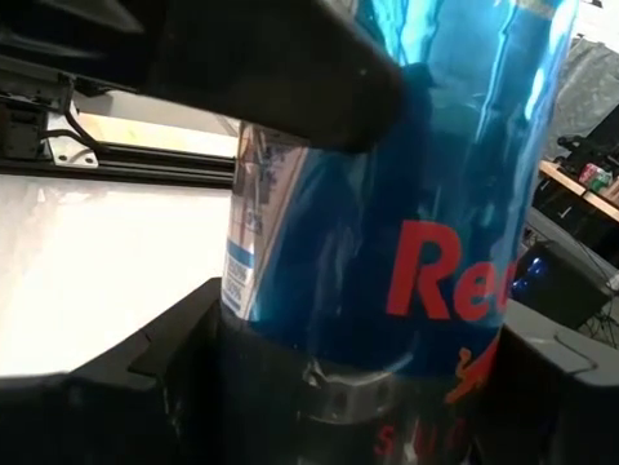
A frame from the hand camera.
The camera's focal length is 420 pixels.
<question>What depth does the camera see the spot at pixel (x=377, y=114) at (centimetres)? No need to be exact.</question>
<answer>6 cm.</answer>
<question>From the viewpoint of this shot, is the spot at pixel (x=445, y=296) under 11 cm away?</question>
<answer>Yes.</answer>
<question>Find the depth of the spot at pixel (x=412, y=349). Answer in centimetres. No need to be exact.</question>
<answer>7 cm.</answer>
<question>What is the depth value of the spot at pixel (x=406, y=296) (centimetres)? No need to be exact.</question>
<answer>7 cm.</answer>
<question>Estimate the distance between the camera and the spot at pixel (x=234, y=412). Answer in centimetres. No need to be exact.</question>
<answer>7 cm.</answer>
